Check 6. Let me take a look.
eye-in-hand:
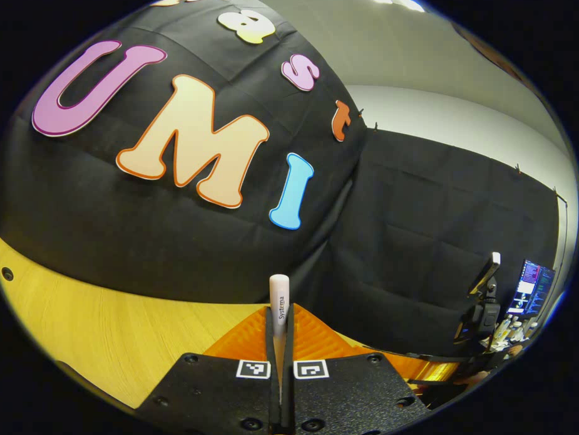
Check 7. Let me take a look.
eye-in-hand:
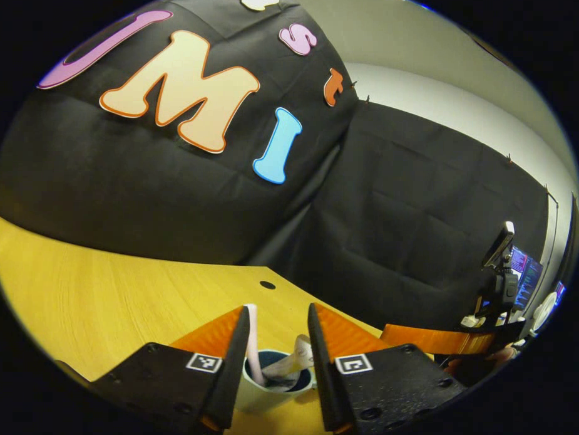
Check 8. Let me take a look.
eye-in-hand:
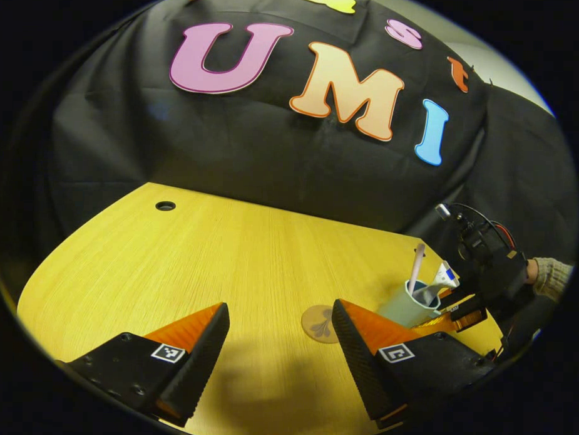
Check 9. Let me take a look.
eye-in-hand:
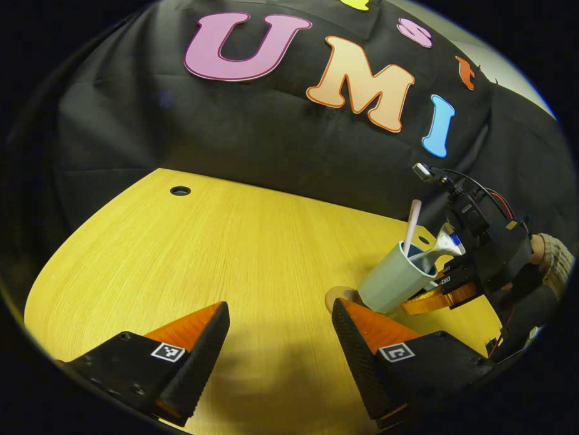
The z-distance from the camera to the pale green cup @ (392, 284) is 0.23 metres.
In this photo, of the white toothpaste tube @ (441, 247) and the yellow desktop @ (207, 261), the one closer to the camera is the white toothpaste tube.
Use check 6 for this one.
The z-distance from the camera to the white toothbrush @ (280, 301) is 0.12 metres.
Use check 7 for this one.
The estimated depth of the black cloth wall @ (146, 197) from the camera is 0.36 metres.
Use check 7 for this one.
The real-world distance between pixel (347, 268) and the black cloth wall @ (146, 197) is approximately 0.83 metres.
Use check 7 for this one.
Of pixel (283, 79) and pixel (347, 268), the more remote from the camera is pixel (347, 268).
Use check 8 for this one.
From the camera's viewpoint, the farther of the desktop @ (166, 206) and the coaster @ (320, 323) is the desktop.
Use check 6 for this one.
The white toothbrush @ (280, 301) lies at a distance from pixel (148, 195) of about 0.40 metres.
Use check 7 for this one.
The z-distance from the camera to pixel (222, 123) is 0.43 metres.
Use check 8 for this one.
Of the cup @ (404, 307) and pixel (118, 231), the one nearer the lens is the cup @ (404, 307).
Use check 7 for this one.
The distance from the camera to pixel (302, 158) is 0.74 metres.
